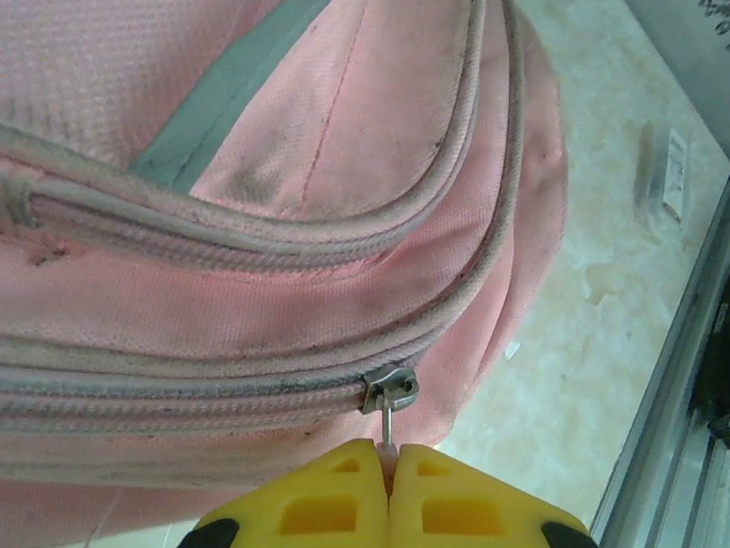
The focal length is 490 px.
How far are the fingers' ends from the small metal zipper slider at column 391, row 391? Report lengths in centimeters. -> I estimate 1.5 centimeters.
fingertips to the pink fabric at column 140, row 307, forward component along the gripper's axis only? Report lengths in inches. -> Still 0.5 inches.
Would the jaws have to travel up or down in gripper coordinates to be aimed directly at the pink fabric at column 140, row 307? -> Move up.
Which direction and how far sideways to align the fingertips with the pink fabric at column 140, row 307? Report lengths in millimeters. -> Maybe 48 millimeters to the left.
